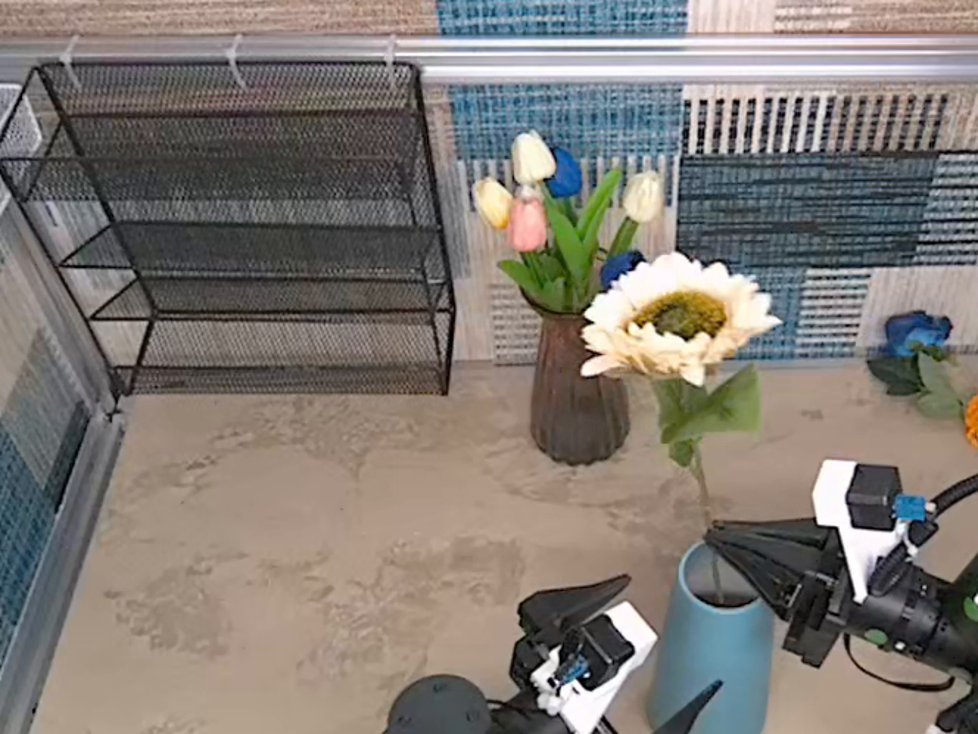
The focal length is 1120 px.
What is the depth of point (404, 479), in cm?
114.6
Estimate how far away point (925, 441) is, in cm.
118.4
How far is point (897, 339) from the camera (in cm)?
122.5
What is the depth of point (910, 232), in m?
1.17
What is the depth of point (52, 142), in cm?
95.3
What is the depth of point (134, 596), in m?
1.05
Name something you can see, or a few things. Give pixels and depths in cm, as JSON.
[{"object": "black wire shelf rack", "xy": [230, 226], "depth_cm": 112.9}]
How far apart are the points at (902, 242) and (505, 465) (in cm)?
47.6
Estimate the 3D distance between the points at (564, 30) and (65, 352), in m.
0.64
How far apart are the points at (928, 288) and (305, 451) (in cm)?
69.5
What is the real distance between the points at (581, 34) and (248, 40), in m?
0.28
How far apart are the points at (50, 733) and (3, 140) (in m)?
0.49
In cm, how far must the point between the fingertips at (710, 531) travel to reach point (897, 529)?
13.7
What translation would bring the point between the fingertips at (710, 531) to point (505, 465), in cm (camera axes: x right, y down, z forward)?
-17.2, -5.0, 39.3
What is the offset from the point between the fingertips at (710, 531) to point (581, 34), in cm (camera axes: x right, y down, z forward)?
-9.2, -42.5, 21.6
